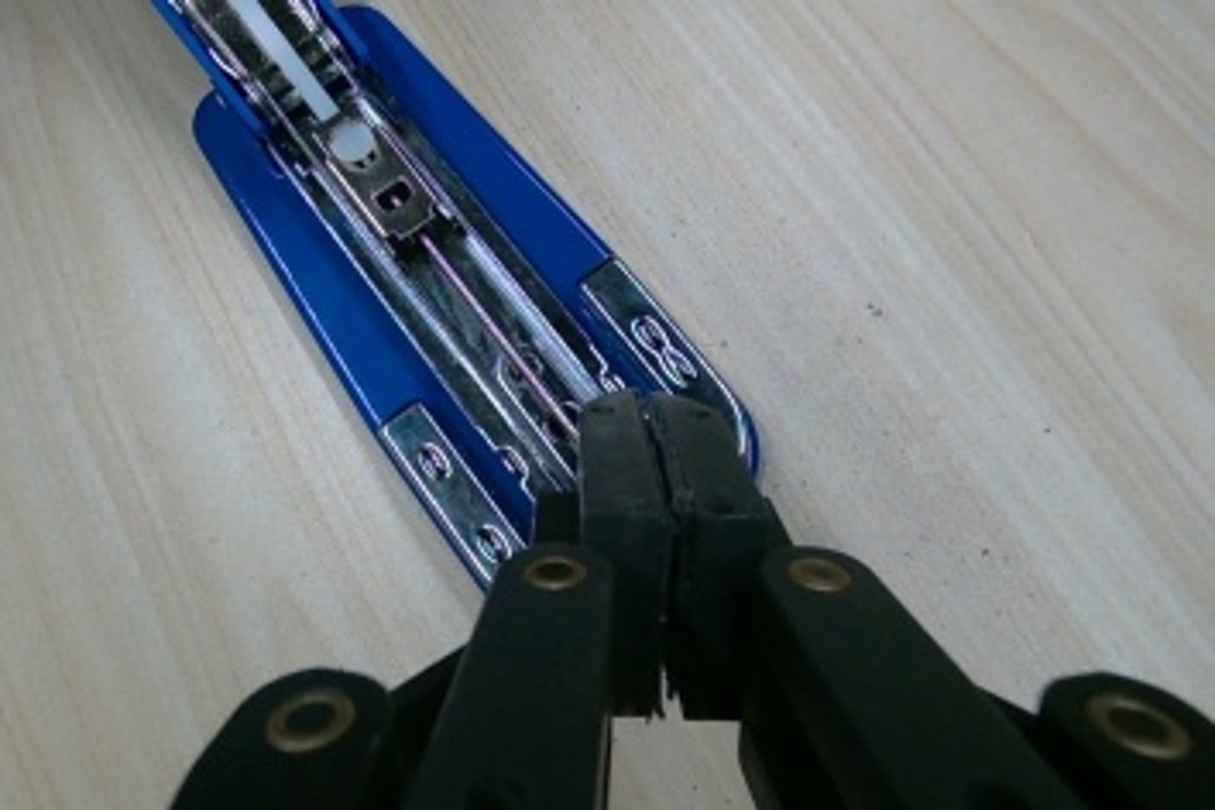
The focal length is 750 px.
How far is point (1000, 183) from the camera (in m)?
0.152
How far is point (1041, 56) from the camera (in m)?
0.158
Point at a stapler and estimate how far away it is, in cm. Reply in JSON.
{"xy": [475, 310], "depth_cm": 13.3}
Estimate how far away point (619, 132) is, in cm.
15.9
